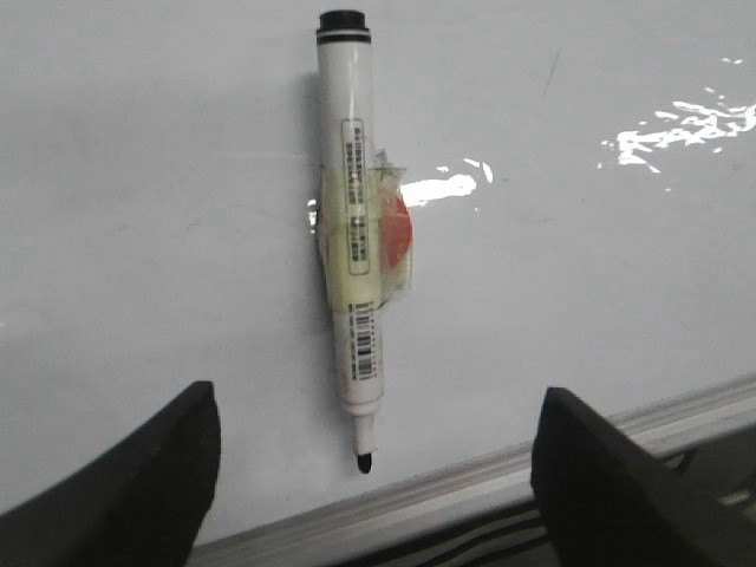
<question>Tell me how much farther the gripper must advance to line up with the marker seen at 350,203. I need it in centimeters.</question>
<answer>About 6.3 centimetres.</answer>
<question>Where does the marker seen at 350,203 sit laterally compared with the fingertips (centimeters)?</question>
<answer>0.7 centimetres left.</answer>
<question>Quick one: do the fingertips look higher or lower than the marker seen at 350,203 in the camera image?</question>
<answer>Lower.</answer>
